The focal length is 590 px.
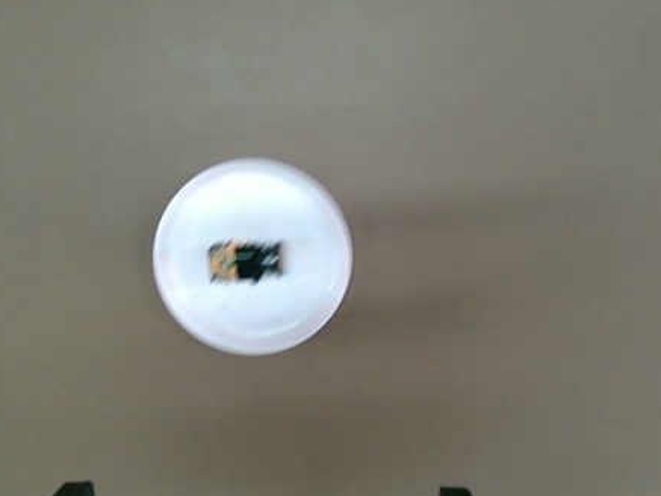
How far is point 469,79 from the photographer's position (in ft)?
1.763

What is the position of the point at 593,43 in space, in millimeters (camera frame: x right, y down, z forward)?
(232, -180, 534)

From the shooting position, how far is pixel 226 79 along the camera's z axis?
53.3cm

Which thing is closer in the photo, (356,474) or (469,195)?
(469,195)

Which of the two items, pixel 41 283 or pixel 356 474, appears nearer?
pixel 41 283

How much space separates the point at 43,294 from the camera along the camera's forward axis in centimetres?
56.6

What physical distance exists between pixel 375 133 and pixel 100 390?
376mm

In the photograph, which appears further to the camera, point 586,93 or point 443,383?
point 443,383

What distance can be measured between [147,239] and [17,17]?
225 mm

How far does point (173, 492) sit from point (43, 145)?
377 mm

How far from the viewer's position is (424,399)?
0.591m

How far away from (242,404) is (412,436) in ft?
0.585

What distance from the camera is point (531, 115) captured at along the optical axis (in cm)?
54.4

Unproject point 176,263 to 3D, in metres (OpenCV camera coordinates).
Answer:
(-0.146, 0.015, 0.551)

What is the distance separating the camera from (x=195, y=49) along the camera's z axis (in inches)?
20.80

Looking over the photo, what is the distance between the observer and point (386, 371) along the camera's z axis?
58.6 centimetres

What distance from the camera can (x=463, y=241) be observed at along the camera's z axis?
0.564 meters
